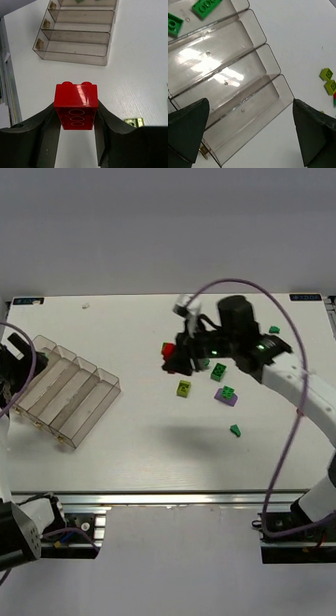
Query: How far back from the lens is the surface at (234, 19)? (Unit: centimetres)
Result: 36.1 cm
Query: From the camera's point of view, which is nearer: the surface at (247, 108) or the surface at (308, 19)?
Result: The surface at (247, 108)
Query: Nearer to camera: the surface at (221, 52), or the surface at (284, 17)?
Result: The surface at (221, 52)
